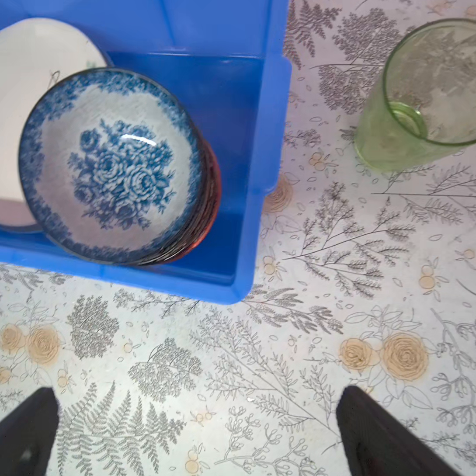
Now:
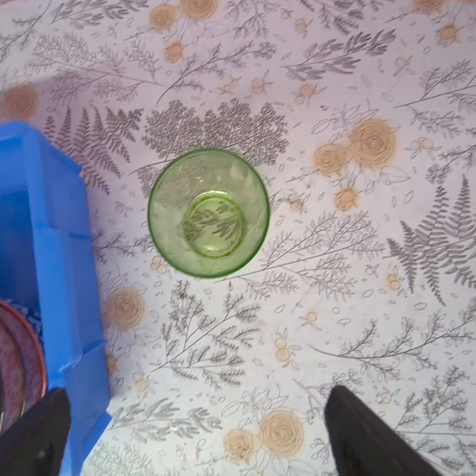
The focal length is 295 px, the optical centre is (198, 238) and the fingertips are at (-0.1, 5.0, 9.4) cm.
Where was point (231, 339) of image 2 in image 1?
[374, 252]
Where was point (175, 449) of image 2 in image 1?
[288, 337]
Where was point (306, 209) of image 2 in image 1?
out of view
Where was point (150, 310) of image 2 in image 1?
[297, 201]
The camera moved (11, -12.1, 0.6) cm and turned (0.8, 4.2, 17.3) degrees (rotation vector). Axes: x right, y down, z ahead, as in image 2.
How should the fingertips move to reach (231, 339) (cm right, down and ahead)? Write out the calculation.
Same point in image 1: (374, 252)
Lens distortion: small
Corrected for the turn = (374, 252) rotated by (-0.8, -4.2, -17.3) degrees = (343, 208)
Parallax in y = 208 - 339 = -131 px
Pixels from centre = 208 - 238 = -30 px
Depth = (focal length * move down - pixels from centre * move ahead) / parallax = (295 * (-12.1) - (-30) * 0.6) / (-131) = (-3569.5 - (-18)) / (-131) = -3551.5 / (-131) = 27.1 cm
Right of the camera ~ 3.0 cm
Down from the camera ~ 8.8 cm
Offset = (right, down, depth) - fingertips = (3.0, 8.8, 27.1) - (-0.1, 5.0, 9.4) = (3.1, 3.8, 17.7) cm
Would the fingertips close on that exact spot? no
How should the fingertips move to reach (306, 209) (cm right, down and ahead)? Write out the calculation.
Same point in image 1: out of view, so can't triangulate
Depth ~ 28.1 cm
Right of the camera ~ 10.3 cm
Down from the camera ~ -2.5 cm
Offset = (right, down, depth) - fingertips = (10.3, -2.5, 28.1) - (-0.1, 5.0, 9.4) = (10.4, -7.5, 18.7) cm
Would the fingertips close on that exact spot? no
